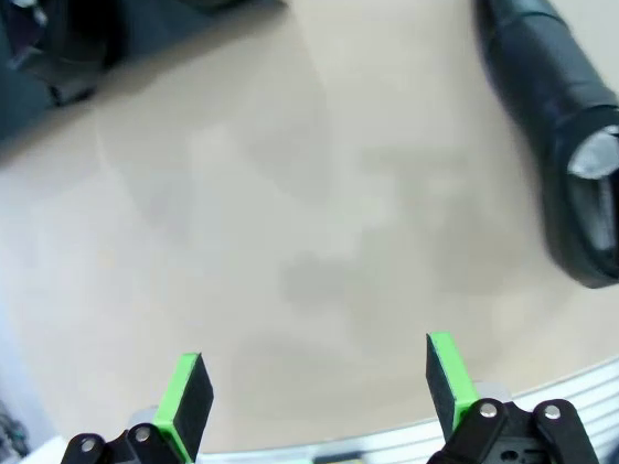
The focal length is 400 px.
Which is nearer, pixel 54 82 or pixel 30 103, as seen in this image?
pixel 54 82

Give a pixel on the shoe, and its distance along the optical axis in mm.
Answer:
(568,179), 220 mm

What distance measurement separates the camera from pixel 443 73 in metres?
0.302

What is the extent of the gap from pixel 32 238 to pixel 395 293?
1.361ft

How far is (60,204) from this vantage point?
0.388 meters

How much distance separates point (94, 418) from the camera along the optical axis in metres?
0.414

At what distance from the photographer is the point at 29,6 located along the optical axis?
0.238m

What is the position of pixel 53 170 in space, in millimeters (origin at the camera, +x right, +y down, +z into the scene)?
(-289, -71, 386)

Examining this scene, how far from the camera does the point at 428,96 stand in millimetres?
307

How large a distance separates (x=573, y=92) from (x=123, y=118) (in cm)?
38.9

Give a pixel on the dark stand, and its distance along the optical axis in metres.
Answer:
(11, 100), 0.312 metres

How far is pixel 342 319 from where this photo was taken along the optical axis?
34.1cm

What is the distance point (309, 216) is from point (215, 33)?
0.192 m

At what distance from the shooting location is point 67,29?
0.710 ft

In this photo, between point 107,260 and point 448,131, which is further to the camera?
point 107,260

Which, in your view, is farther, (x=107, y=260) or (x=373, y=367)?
(x=107, y=260)

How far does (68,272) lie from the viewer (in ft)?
1.294

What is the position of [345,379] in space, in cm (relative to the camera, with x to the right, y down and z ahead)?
(3.3, 13.5, 34.8)

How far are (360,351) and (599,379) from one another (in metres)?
0.385
